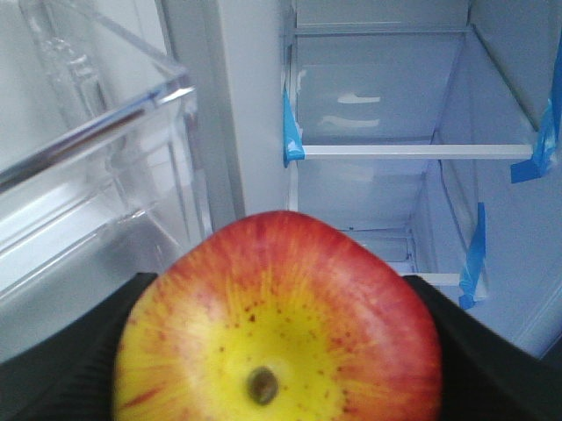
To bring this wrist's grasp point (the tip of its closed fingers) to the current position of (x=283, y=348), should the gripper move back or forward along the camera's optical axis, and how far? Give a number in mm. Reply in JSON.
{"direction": "back", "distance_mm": 35}

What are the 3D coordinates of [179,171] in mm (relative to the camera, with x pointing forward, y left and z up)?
(196, 45, 11)

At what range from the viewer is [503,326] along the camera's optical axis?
0.60m

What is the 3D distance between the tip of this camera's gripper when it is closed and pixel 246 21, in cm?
12.2

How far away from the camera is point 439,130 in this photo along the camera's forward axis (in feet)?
2.86

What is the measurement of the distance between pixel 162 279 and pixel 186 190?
116mm

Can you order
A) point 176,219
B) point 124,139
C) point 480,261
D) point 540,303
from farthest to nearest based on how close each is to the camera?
point 480,261 → point 540,303 → point 176,219 → point 124,139

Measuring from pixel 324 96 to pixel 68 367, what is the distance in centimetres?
80.4

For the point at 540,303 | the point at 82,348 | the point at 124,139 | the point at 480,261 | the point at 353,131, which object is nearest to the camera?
the point at 82,348

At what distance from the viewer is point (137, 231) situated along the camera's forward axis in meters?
0.22

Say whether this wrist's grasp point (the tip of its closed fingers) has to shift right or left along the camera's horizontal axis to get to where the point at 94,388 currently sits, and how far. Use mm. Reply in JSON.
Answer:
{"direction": "left", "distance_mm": 33}

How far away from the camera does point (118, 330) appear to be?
0.09 metres

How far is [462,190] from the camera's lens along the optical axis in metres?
0.75

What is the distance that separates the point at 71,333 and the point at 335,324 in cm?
5.1

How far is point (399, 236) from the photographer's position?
106.9 centimetres

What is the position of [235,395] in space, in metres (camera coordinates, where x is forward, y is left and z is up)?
(0.081, 0.008, -0.037)

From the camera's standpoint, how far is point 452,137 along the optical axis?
0.80 metres

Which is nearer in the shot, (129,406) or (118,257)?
(129,406)

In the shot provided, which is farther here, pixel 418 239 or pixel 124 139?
pixel 418 239

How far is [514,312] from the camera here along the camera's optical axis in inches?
22.56

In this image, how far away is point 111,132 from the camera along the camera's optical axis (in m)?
0.15

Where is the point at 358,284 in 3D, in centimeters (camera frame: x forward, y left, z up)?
(8.9, -1.7, -1.8)

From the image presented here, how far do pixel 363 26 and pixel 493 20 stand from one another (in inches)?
7.87

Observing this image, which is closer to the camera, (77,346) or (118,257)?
(77,346)

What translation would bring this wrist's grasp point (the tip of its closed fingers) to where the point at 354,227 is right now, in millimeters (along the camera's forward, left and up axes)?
(966, -190, -49)

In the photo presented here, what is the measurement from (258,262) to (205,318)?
0.02 meters

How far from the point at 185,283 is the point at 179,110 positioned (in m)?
0.09
